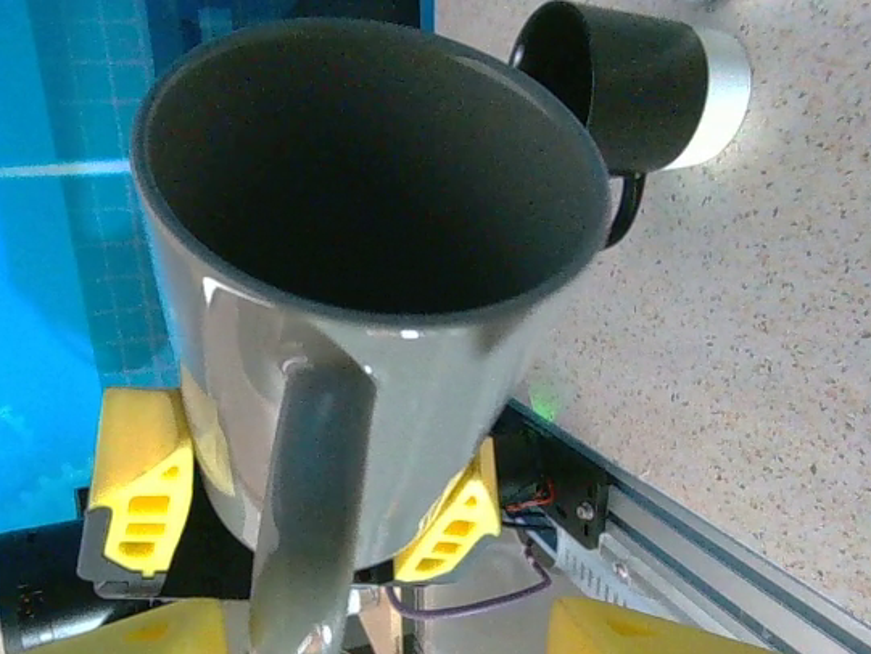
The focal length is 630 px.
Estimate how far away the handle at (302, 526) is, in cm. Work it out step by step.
True size ≈ 1.3 cm
Opposite edges: (261, 521), (357, 533)
Size in pixels = √((357 - 261)² + (533 - 521)²) = 97 px
Distance from the camera = focal length × true size / size in pixels = 630 × 1.3 / 97 = 8.4 cm
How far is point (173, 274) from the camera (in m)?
0.096
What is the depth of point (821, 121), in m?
0.289
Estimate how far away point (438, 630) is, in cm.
93.6
